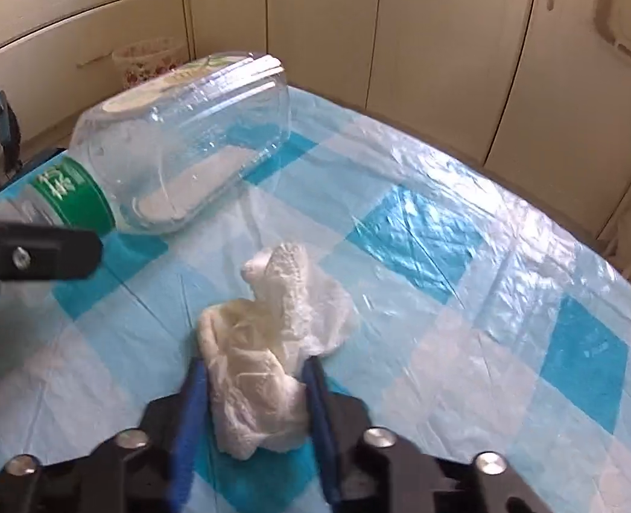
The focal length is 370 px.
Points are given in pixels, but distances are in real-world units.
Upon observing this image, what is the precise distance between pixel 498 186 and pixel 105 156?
21.7 cm

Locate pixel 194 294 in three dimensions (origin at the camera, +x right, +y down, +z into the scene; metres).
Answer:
(-0.049, 0.015, 0.144)

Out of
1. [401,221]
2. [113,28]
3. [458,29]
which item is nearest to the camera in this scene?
[401,221]

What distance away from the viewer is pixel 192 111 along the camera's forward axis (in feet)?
0.454

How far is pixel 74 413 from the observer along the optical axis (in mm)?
104

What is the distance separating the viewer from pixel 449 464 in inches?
2.99

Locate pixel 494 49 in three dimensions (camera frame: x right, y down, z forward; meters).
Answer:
(0.424, -0.466, 0.680)

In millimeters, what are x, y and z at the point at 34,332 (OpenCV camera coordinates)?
(-117, 31, 122)

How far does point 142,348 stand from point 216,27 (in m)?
1.302

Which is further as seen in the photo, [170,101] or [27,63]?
[27,63]

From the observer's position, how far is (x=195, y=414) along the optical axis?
3.57 inches

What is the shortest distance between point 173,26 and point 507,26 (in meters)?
1.076

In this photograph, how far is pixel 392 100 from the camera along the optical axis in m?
0.938

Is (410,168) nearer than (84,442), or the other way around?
(84,442)

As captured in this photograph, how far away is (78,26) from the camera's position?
79.3cm

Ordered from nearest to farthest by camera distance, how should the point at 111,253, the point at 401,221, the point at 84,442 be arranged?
the point at 84,442, the point at 111,253, the point at 401,221

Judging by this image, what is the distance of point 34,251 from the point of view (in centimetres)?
8.2

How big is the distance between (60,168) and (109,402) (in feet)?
0.293

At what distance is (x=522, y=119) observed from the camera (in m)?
0.741

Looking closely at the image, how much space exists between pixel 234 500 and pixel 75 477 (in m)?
0.054

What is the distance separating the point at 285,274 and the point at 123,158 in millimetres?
75

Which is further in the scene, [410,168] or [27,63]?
[27,63]

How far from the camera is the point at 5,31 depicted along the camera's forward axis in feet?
1.972
